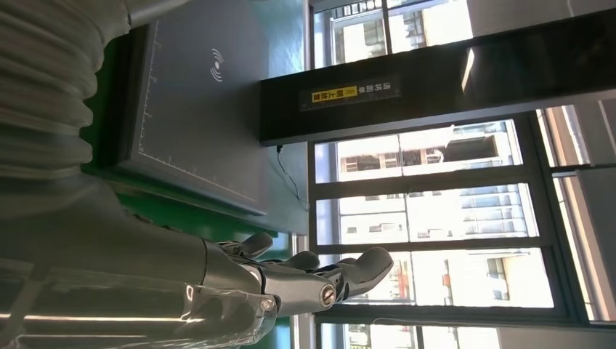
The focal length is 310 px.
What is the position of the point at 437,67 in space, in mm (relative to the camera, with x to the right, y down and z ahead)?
(249, -212, 593)

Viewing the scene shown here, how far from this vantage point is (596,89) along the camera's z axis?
19.36 inches

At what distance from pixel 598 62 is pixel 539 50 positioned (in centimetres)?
8.3

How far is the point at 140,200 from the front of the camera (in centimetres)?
41.3

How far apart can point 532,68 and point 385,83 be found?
0.249 m

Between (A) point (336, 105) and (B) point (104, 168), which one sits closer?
(B) point (104, 168)

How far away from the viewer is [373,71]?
2.087 feet

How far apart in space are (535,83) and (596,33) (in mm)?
117

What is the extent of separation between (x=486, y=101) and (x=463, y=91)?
1.71 inches

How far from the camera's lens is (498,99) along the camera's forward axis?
0.543 meters

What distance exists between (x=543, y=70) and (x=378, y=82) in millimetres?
278

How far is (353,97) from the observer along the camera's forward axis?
2.096 ft

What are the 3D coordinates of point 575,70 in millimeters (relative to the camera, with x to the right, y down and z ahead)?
(442, -178, 509)

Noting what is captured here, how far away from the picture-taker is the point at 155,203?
1.443 feet

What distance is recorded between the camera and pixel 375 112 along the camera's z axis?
2.017ft

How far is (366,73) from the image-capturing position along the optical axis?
641 millimetres

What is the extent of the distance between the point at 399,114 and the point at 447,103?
0.283 ft

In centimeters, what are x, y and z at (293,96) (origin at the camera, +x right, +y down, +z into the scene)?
(-3.0, -17.9, 68.2)

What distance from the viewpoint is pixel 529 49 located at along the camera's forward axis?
0.542 meters
